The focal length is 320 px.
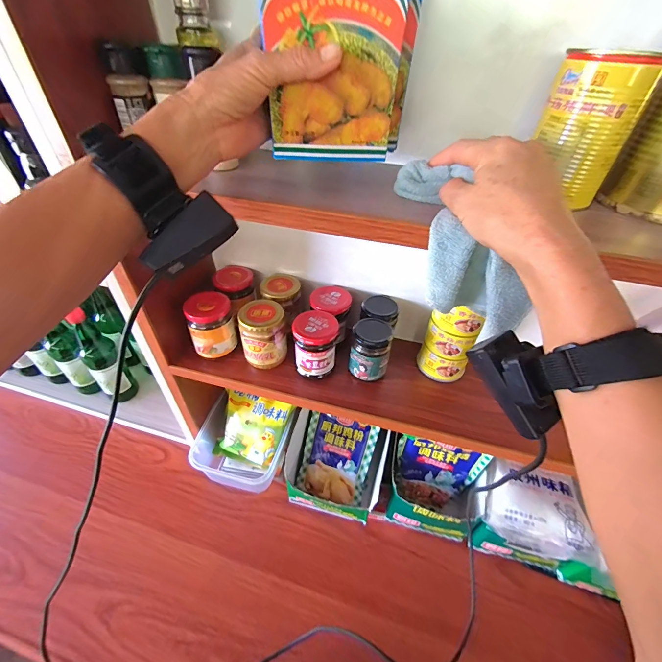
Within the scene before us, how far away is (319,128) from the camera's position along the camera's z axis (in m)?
0.28

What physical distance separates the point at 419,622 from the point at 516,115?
67.8 cm

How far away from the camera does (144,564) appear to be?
0.55m

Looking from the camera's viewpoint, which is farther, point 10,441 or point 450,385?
point 10,441

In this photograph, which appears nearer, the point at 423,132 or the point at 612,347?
the point at 612,347

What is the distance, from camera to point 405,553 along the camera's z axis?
0.57 m

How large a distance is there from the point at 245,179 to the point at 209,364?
0.29m

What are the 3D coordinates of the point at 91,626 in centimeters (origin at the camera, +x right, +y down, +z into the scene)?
(-35.9, 44.3, 48.3)

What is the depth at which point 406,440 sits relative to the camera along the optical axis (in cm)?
56.5

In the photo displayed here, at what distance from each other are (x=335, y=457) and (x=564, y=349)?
0.51 meters

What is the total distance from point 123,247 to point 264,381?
0.32m

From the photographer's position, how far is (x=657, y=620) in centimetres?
15.0

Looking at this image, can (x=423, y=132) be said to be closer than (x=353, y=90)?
No

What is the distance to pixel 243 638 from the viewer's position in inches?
19.02

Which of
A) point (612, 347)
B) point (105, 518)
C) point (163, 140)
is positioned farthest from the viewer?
point (105, 518)

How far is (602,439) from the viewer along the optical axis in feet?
0.56

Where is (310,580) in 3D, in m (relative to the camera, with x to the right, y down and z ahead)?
(-0.035, 0.422, 0.543)

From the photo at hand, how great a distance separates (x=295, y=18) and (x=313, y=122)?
6.6 cm

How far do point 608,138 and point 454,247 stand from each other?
161 millimetres

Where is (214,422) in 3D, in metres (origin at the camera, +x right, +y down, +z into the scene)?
(-0.241, 0.189, 0.665)

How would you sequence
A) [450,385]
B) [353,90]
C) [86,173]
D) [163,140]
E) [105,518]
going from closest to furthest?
[86,173] → [163,140] → [353,90] → [450,385] → [105,518]

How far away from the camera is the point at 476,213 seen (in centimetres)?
22.6

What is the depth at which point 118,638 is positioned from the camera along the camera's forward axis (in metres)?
0.48
